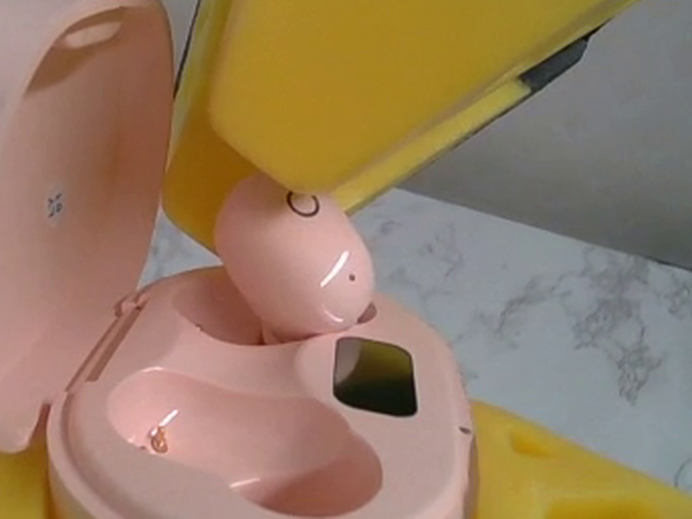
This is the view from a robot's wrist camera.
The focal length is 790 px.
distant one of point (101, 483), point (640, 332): point (640, 332)
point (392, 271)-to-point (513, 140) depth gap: 11.1 cm
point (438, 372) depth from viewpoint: 8.5 cm
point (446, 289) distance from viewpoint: 63.6 cm
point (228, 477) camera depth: 7.1 cm
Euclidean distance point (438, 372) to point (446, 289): 55.6 cm
